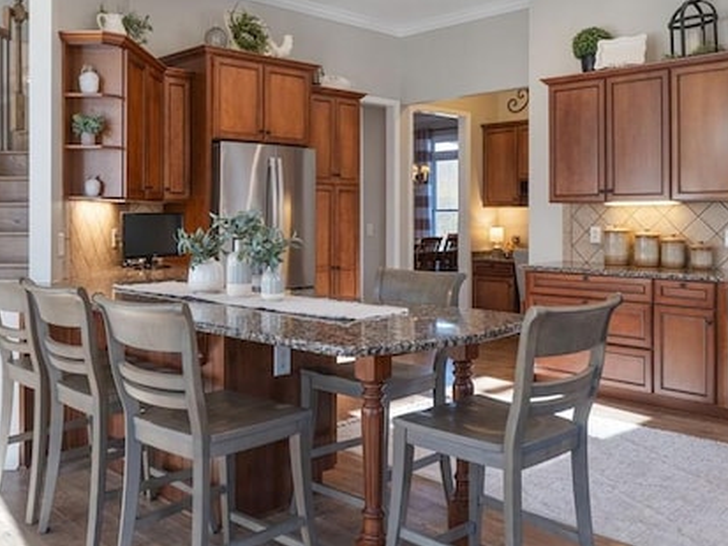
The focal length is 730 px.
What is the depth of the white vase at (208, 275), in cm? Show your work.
Edges: (187, 275), (223, 275)
Actual size ≈ 16.3 cm
Size in the image = 223 - 187 = 36 px
Distance = focal length * actual size / size in the image = 730 * 16.3 / 36 = 330.5 cm
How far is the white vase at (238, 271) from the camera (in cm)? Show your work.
Edges: (238, 240), (239, 296)
Actual size ≈ 23.9 cm
Size in the image = sqrt((239 - 238)^2 + (296 - 240)^2) = 56 px
Distance = focal length * actual size / size in the image = 730 * 23.9 / 56 = 311.6 cm
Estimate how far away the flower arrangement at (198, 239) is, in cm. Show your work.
Edges: (210, 214), (210, 261)
Actual size ≈ 20.9 cm
Size in the image = 261 - 214 = 47 px
Distance = focal length * actual size / size in the image = 730 * 20.9 / 47 = 324.6 cm
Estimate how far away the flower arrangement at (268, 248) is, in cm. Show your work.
Edges: (253, 268), (297, 235)
Actual size ≈ 23.1 cm
Size in the image = sqrt((297 - 253)^2 + (268 - 235)^2) = 55 px
Distance = focal length * actual size / size in the image = 730 * 23.1 / 55 = 306.6 cm
